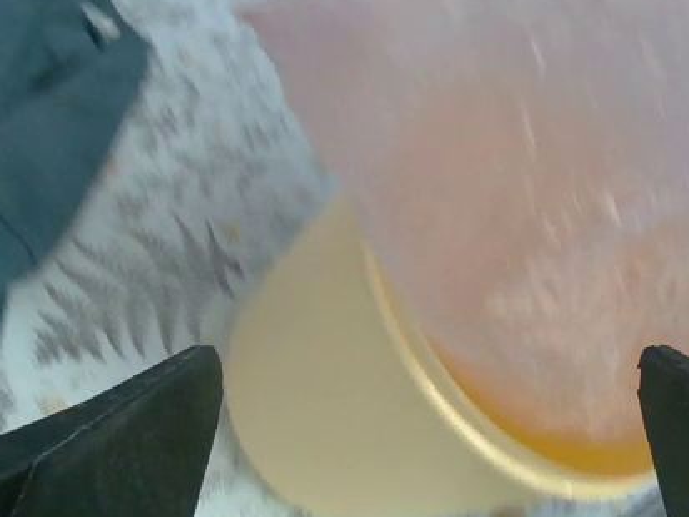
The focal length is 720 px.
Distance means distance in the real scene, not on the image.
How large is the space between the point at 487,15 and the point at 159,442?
6.87 inches

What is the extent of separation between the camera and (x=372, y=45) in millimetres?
244

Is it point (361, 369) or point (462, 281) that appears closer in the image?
point (462, 281)

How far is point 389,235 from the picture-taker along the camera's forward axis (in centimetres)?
26.8

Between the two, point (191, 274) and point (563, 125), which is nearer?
point (563, 125)

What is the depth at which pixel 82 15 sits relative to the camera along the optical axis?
56.4 centimetres

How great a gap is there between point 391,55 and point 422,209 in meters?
0.06

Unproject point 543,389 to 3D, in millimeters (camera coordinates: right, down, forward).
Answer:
(86, 57, 302)

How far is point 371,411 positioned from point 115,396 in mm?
237

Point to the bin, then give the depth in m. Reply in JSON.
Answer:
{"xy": [351, 406], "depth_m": 0.356}

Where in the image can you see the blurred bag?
[668, 172]

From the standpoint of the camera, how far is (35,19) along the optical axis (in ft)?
1.76

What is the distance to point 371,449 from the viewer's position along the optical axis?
0.36m

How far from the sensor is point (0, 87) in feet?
1.63

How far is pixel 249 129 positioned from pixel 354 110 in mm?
378

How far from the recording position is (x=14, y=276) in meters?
0.46

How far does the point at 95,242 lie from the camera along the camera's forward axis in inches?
20.21

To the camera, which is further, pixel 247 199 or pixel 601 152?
pixel 247 199

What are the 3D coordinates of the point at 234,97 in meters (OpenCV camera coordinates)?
(-0.091, -0.136, 0.626)
